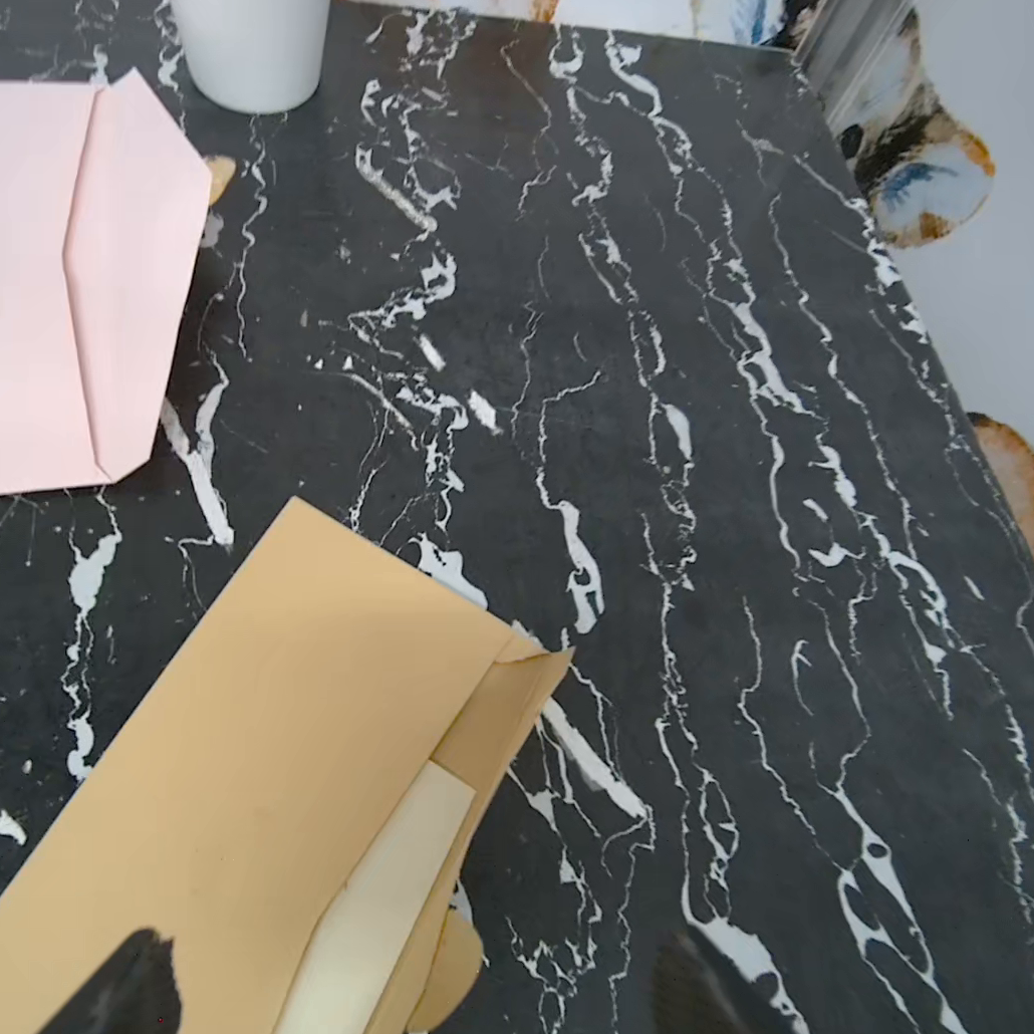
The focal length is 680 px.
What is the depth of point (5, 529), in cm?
23.7
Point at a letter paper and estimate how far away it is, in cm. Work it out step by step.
Position in the image: (369, 936)
Edge pixels: (306, 956), (384, 992)
Apparent size = sqrt((384 - 306)**2 + (992 - 956)**2) = 86 px
True size ~ 2.4 cm
Distance = focal length * true size / apparent size = 680 * 2.4 / 86 = 19.0 cm
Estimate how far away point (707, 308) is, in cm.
32.8
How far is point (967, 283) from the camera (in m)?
0.379
